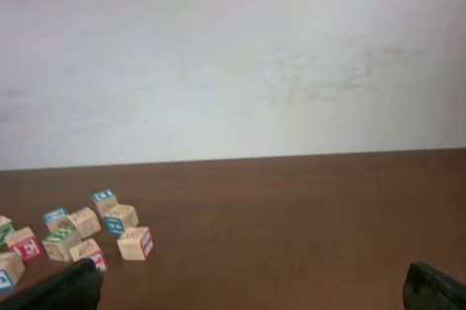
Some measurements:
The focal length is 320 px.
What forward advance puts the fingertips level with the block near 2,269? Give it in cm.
20.9
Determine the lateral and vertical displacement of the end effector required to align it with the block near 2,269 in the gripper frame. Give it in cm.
left by 29.1, then down by 19.9
